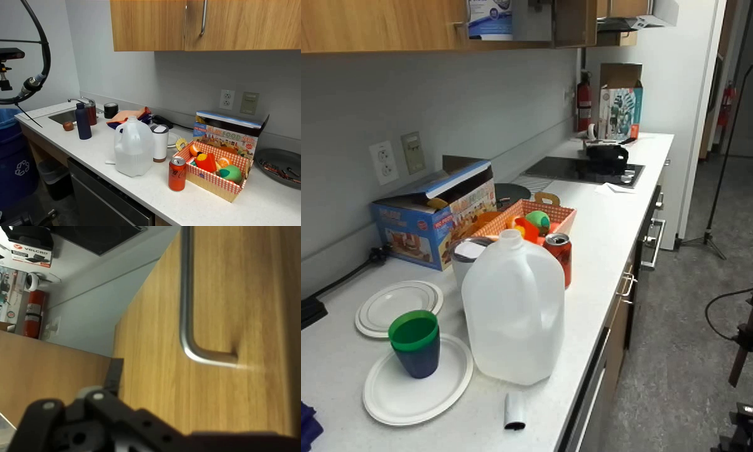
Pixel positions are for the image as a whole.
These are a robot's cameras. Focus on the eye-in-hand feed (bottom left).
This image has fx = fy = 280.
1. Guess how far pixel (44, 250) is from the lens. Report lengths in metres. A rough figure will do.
Somewhere near 1.2 meters.
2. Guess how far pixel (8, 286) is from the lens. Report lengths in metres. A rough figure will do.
Somewhere near 1.5 meters.
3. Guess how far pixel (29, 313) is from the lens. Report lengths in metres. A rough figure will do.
Somewhere near 1.8 meters.
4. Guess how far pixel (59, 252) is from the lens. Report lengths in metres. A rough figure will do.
Somewhere near 1.4 meters.
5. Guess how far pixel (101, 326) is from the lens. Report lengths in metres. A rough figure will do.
Somewhere near 1.4 meters.
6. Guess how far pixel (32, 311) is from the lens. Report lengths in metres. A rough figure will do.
Somewhere near 1.8 meters.
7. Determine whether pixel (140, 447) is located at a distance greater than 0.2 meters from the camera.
no
